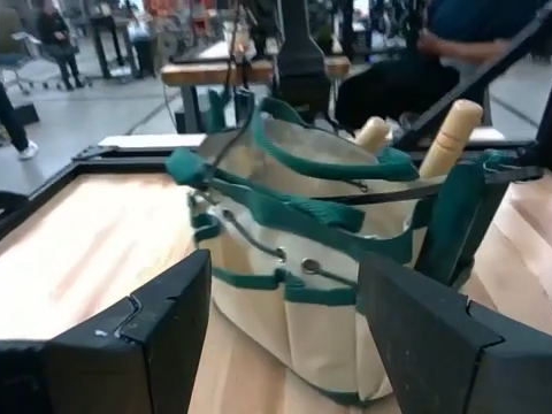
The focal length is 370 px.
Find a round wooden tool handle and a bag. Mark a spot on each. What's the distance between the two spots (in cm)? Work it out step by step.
Round wooden tool handle: pixel (462, 121), depth ≈ 21.4 cm
Bag: pixel (304, 205), depth ≈ 19.5 cm
Gap in the image plane ≈ 10.6 cm
Depth gap = 21.4 - 19.5 = 1.9 cm
Total distance = √(gap in the image plane² + depth gap²) = √(10.6² + 1.9²) = 10.8 cm
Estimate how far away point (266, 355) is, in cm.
29.2
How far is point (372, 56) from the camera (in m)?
1.775
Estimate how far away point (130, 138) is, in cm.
75.8
